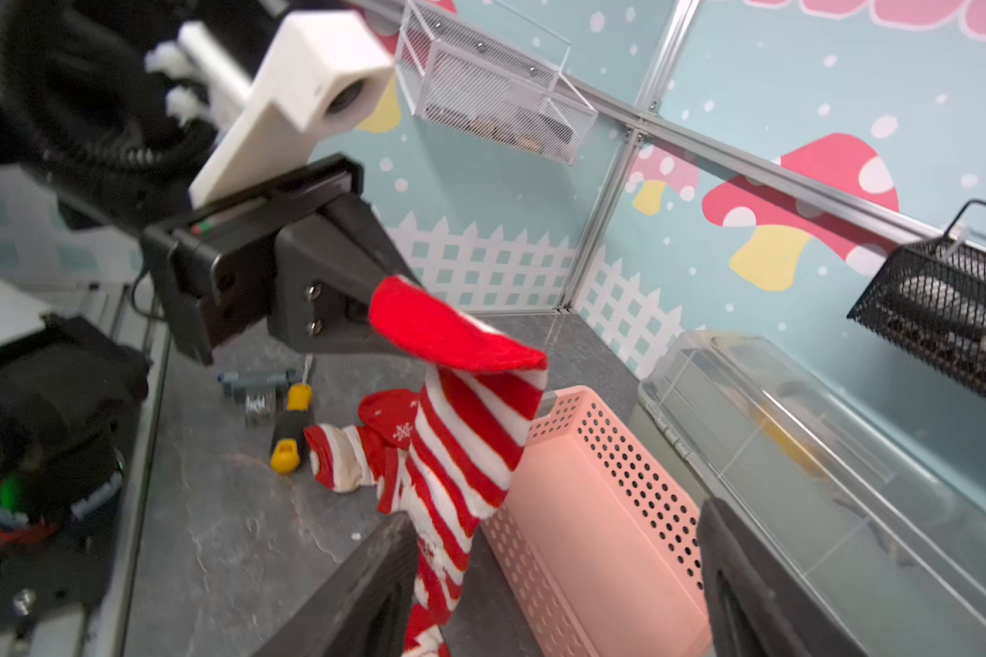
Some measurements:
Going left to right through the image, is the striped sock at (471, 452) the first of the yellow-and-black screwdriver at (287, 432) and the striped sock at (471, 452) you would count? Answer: no
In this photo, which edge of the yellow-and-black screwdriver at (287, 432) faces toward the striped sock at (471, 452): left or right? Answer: right
